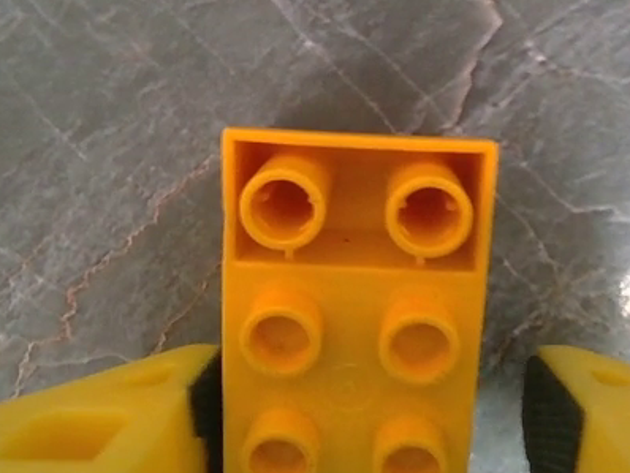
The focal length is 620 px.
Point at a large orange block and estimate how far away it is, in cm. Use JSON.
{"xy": [358, 233], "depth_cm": 7.8}
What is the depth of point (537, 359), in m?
0.09
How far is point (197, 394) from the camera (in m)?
0.08
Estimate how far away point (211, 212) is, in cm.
9.3
